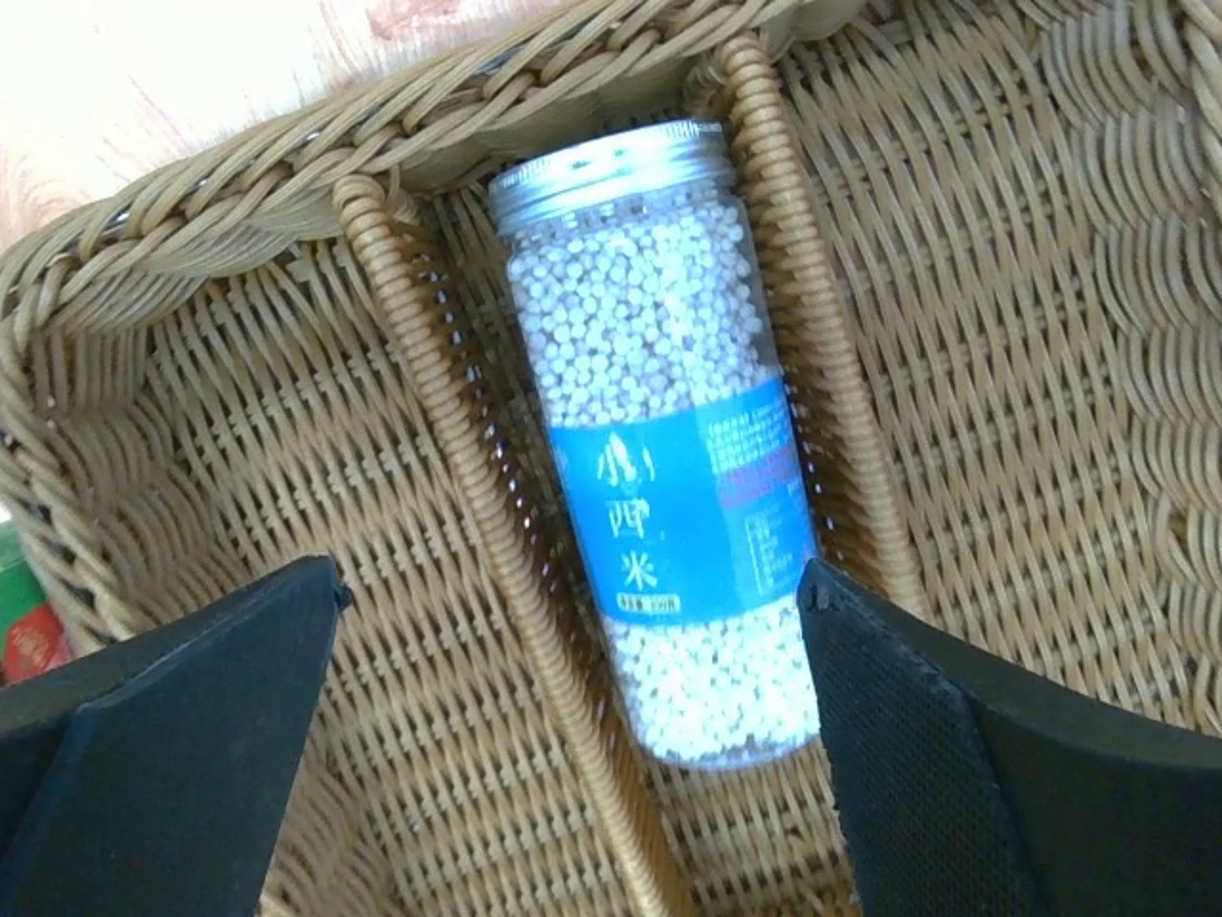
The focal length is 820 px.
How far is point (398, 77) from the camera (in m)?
0.168
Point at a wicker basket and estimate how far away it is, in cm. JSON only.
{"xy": [243, 371], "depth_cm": 23.5}
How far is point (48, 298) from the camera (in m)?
0.178
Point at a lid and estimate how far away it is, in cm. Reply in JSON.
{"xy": [665, 153], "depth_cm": 16.9}
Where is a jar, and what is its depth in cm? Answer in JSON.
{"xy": [621, 218], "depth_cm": 17.2}
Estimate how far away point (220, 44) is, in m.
0.226
